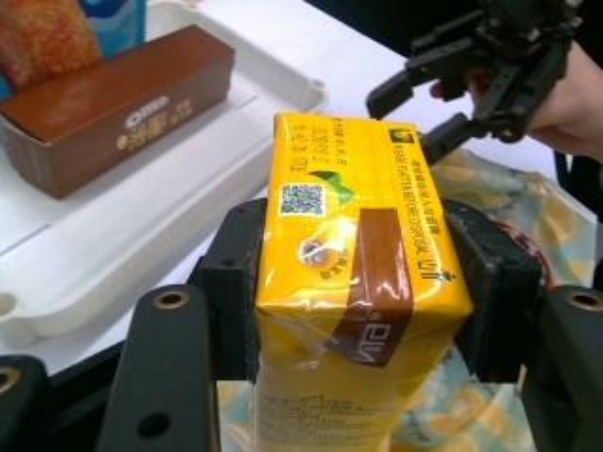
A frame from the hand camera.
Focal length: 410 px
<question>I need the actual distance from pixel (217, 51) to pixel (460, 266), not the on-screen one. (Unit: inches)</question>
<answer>12.9in</answer>
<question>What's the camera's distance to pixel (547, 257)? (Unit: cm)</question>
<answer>31.6cm</answer>
